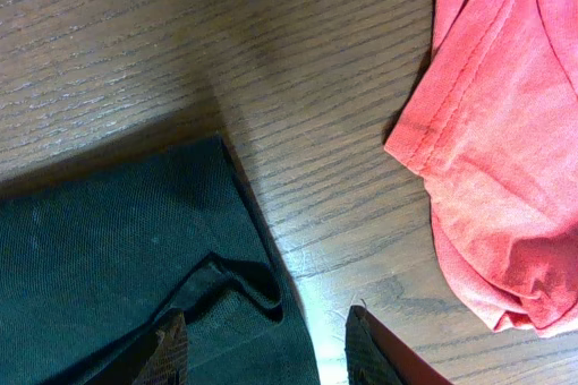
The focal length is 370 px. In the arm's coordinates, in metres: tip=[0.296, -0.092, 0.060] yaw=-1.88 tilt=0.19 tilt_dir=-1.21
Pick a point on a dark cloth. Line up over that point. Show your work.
Dark cloth: at (49, 273)
Where the gripper would land: (240, 234)
Offset right in the image ≈ -0.082 m
Offset up in the image ≈ -0.015 m
Image right, in the arm's axes = (cos(yaw), sin(yaw)) = (cos(-1.88), sin(-1.88)) = (-0.304, -0.953)
Image up, in the arm's axes = (-sin(yaw), cos(yaw)) = (0.953, -0.304)
Move = offset right × image right + offset up × image up = -0.082 × (-0.304, -0.953) + (-0.015) × (0.953, -0.304) = (0.011, 0.083) m
New position = tip + move = (0.296, -0.092) + (0.011, 0.083) = (0.307, -0.009) m
Length of the move = √(0.011² + 0.083²) = 0.084 m
Lined up already (within 0.02 m)? 0.084 ≥ 0.02, so no
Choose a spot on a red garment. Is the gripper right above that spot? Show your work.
Red garment: at (510, 136)
Where the gripper would land: (240, 234)
Offset right in the image ≈ 0.119 m
Offset up in the image ≈ 0.041 m
Image right, in the arm's axes = (cos(yaw), sin(yaw)) = (cos(-1.88), sin(-1.88)) = (-0.304, -0.953)
Image up, in the arm's axes = (-sin(yaw), cos(yaw)) = (0.953, -0.304)
Move = offset right × image right + offset up × image up = 0.119 × (-0.304, -0.953) + 0.041 × (0.953, -0.304) = (0.003, -0.126) m
New position = tip + move = (0.296, -0.092) + (0.003, -0.126) = (0.299, -0.218) m
Length of the move = √(0.003² + (-0.126)²) = 0.126 m
Lined up (within 0.02 m)? 0.126 ≥ 0.02, so no
